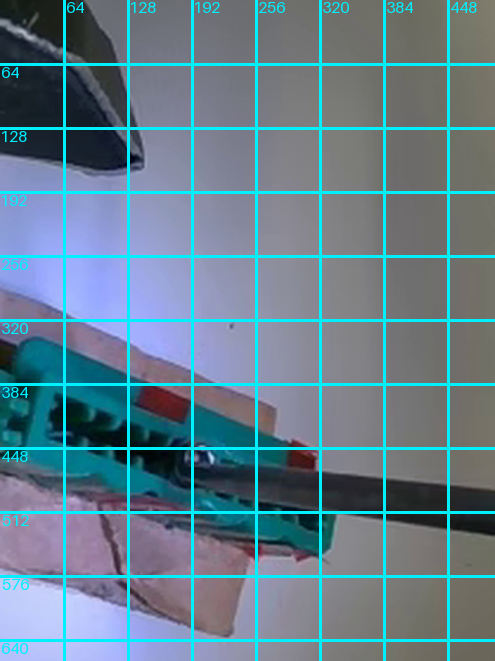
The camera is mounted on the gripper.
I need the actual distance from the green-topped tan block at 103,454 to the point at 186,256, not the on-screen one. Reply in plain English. I get 0.035 m.
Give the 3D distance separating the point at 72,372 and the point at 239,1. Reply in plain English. Looks like 0.062 m.
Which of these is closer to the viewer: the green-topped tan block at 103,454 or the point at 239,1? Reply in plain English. The closer one is the green-topped tan block at 103,454.
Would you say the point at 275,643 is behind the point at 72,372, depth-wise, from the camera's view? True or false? true
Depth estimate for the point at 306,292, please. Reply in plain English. 0.129 m.
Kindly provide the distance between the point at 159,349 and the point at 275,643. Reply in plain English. Approximately 0.042 m.
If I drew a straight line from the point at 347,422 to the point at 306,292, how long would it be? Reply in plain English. My estimate is 0.020 m.
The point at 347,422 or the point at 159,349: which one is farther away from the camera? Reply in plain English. It would be the point at 347,422.
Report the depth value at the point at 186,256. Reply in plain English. Maybe 0.114 m.
